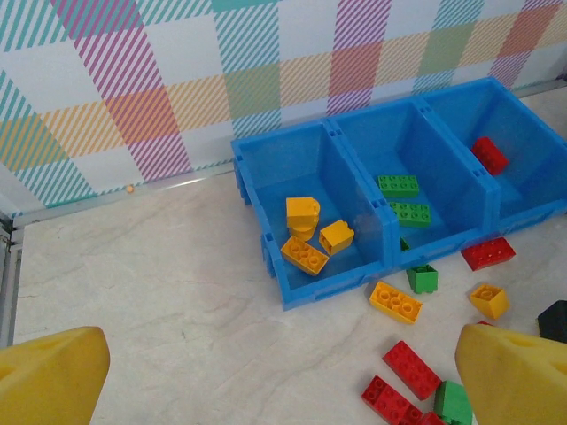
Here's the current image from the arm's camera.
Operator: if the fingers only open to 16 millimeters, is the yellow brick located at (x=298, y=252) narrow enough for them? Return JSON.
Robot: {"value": false}
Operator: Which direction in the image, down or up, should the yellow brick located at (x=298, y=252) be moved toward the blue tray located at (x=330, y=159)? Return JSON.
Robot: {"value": "up"}
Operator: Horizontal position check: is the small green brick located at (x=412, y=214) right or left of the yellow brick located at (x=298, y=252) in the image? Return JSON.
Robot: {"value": "right"}
